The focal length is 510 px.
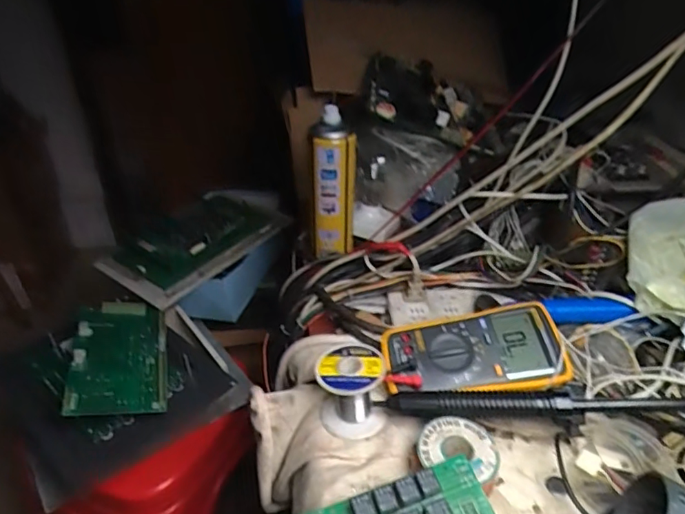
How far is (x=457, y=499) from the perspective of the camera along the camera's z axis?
39.0 cm

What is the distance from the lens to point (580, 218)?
668 millimetres

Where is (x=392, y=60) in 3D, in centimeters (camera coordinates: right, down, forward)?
(8.6, -33.8, 87.3)

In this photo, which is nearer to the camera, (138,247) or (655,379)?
(655,379)

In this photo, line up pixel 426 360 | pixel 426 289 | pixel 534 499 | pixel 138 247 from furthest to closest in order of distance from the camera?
pixel 138 247 → pixel 426 289 → pixel 426 360 → pixel 534 499

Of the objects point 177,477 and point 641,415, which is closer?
point 641,415

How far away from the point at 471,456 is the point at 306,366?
209 millimetres

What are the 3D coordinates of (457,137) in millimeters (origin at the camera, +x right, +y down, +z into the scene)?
(180, -187, 791)

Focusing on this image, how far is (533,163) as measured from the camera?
0.668 metres

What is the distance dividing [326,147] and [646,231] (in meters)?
0.394

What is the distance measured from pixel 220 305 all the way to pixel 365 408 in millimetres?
430

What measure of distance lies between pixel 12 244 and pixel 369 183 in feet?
3.599

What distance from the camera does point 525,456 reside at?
466 mm

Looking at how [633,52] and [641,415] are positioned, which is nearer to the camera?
[641,415]

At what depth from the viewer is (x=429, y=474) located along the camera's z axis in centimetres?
38.7

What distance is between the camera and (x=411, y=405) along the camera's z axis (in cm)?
46.9

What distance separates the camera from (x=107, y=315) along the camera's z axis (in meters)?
0.739

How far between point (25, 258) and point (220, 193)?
73.2 centimetres

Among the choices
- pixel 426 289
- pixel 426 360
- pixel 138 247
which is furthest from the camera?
pixel 138 247

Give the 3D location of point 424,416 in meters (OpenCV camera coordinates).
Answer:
(0.076, 0.148, 0.468)

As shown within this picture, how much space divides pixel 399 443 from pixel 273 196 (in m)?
0.722

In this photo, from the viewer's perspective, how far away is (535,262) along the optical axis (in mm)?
606

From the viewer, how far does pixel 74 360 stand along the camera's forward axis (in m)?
0.655
